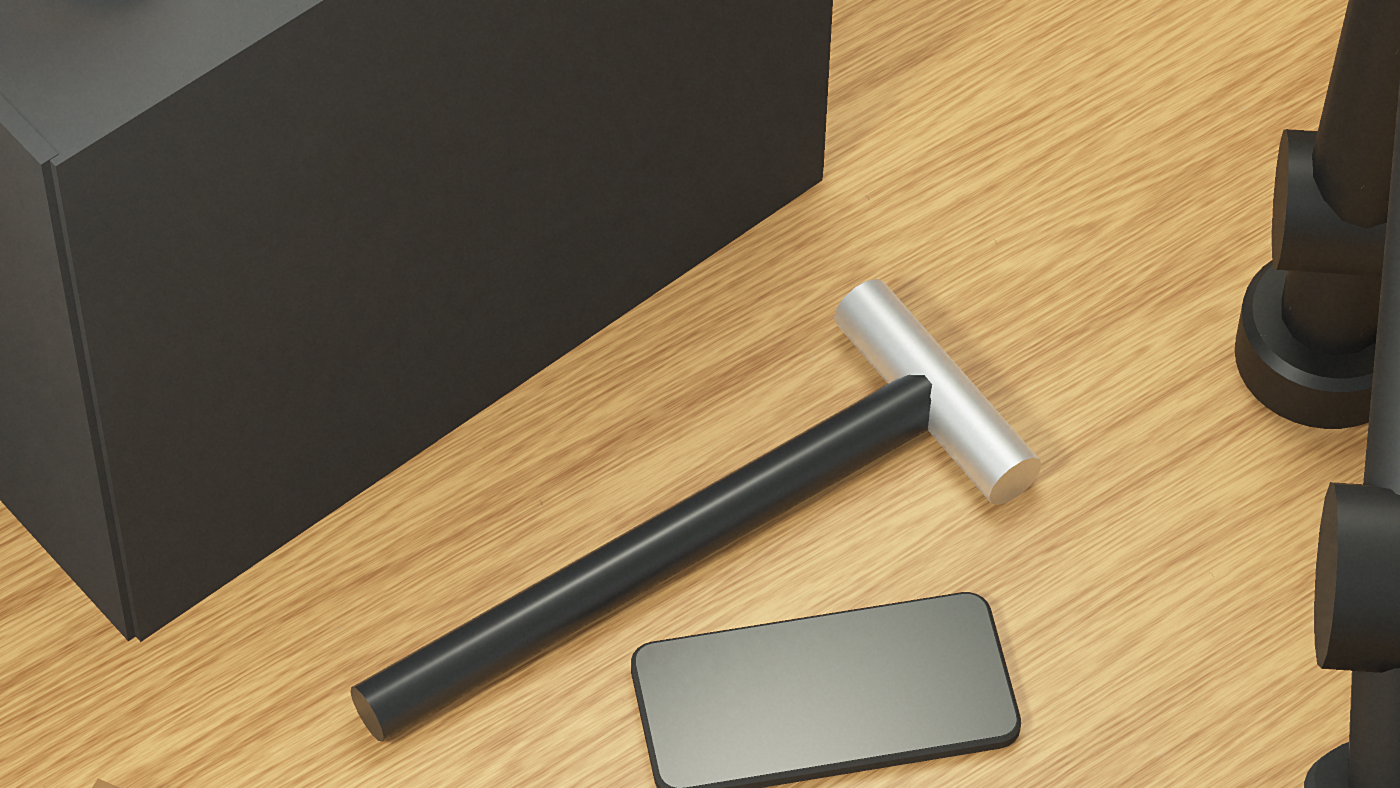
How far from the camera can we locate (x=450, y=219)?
170.8 cm

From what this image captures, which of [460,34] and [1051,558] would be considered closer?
[460,34]

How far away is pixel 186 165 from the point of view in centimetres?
155.9

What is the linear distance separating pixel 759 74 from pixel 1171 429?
0.229 metres

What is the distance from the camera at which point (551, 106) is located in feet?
5.591

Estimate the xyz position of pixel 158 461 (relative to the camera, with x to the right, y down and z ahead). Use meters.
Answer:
(-0.209, 0.026, 1.679)

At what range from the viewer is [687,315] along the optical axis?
1.858m

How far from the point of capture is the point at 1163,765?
173.4cm

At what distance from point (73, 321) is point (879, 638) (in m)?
0.369

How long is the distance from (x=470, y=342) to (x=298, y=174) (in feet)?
0.619

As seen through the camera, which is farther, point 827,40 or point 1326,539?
point 827,40

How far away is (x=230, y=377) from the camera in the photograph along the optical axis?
1674 mm

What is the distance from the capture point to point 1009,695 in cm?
174.2

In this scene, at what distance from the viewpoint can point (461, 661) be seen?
173.0 cm

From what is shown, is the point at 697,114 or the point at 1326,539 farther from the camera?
the point at 697,114

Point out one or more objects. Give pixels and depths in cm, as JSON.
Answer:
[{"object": "phone", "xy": [825, 694], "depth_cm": 174.1}]

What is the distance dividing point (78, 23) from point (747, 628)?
1.292 feet

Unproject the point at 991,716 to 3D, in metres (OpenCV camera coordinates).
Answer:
(0.116, 0.128, 1.736)
